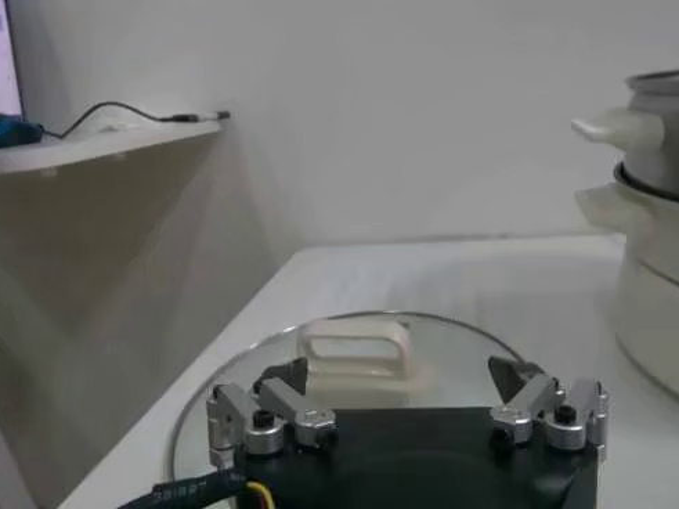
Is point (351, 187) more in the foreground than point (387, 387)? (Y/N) N
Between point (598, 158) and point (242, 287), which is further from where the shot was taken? The more distant is point (242, 287).
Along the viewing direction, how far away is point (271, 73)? Point (271, 73) sits about 671 mm away.
